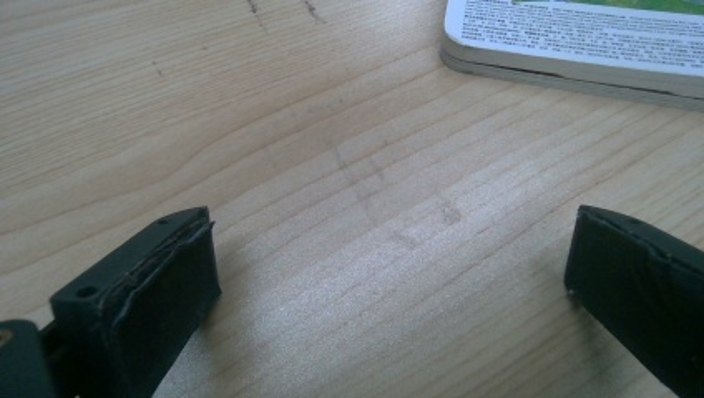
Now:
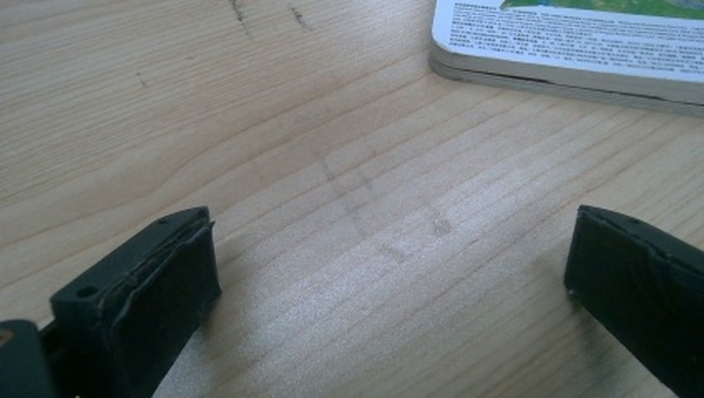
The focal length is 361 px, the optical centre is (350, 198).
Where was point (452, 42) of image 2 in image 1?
[464, 35]
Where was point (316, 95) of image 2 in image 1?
[329, 86]
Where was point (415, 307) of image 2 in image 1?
[426, 293]
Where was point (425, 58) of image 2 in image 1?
[437, 52]
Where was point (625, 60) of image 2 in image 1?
[636, 55]
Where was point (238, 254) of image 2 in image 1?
[251, 239]
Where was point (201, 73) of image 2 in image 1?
[216, 63]
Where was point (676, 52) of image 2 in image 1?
[687, 47]
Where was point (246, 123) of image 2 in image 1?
[260, 112]
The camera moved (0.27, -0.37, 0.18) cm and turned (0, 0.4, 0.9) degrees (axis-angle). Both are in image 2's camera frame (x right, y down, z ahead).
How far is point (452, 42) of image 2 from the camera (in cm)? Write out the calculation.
Same point in image 1: (464, 35)
Lens distortion: small
With the camera's turn undone = (464, 35) rotated by (0, -0.4, -0.9) degrees = (459, 34)
Disparity in y = 34 - 42 = -8 px, too small to triangulate
Estimated depth ≈ 12.1 cm
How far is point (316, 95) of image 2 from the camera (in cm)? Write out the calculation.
Same point in image 1: (329, 86)
Lens distortion: small
With the camera's turn undone = (329, 86) rotated by (0, -0.4, -0.9) degrees = (325, 86)
Disparity in x = 325 - 316 = 9 px, too small to triangulate
Estimated depth ≈ 12.5 cm
